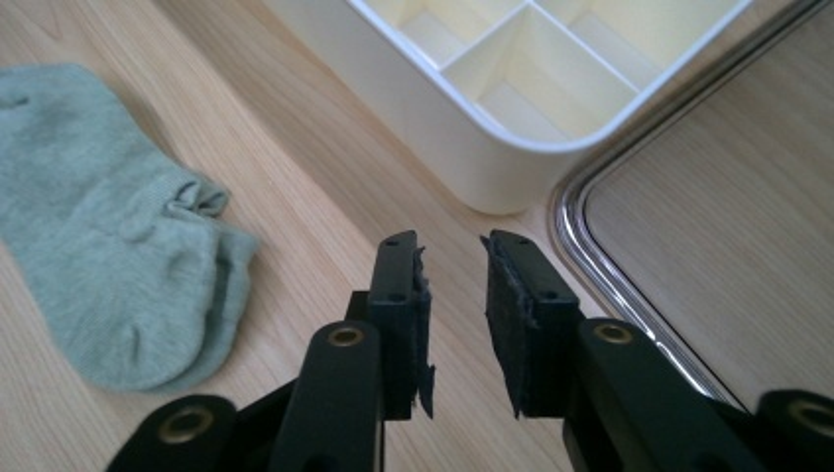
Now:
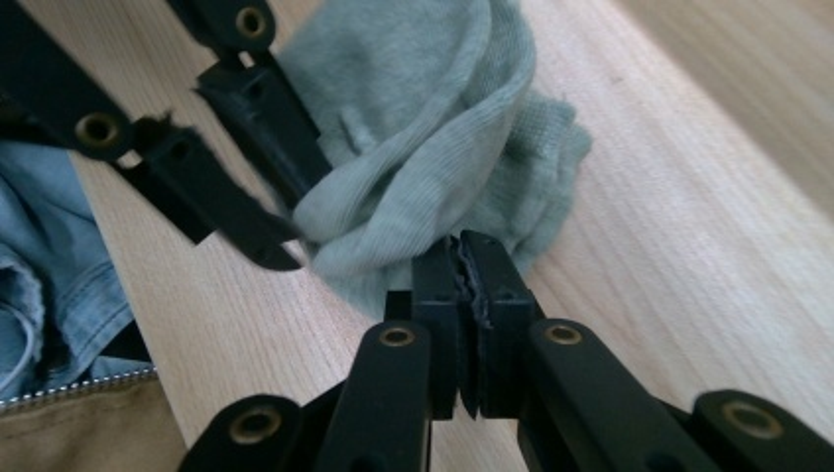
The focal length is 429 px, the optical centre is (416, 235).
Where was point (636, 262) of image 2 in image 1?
[277, 290]
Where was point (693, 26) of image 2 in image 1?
[312, 144]
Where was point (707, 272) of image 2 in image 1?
[316, 291]
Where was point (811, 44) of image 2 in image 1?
[372, 153]
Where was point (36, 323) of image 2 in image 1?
out of view
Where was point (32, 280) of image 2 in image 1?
out of view
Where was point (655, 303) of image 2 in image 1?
[287, 313]
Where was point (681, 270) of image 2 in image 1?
[302, 291]
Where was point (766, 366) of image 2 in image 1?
hidden
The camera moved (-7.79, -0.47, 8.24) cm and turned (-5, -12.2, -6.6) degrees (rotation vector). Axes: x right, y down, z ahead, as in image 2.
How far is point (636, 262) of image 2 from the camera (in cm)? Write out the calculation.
In image 1: (277, 290)
Lens distortion: small
With the camera's turn undone = (277, 290) rotated by (5, 12.2, 6.6) degrees = (370, 240)
Shift in x = 370 - 636 = -266 px
Pixels from centre = 370 - 416 = -46 px
Depth = (focal length * move right - pixels from centre * move ahead) / shift = (429 * (-7.79) - (-46) * 8.24) / (-266) = (-3341.91 - (-379.04)) / (-266) = -2962.87 / (-266) = 11.1 cm
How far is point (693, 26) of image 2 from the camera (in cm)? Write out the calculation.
In image 1: (312, 144)
Lens distortion: small
With the camera's turn undone = (312, 144) rotated by (5, 12.2, 6.6) degrees = (417, 101)
Shift in x = 417 - 693 = -276 px
Pixels from centre = 417 - 416 = 1 px
Depth = (focal length * move right - pixels from centre * move ahead) / shift = (429 * (-7.79) - 1 * 8.24) / (-276) = (-3341.91 - 8.24) / (-276) = -3350.15 / (-276) = 12.1 cm
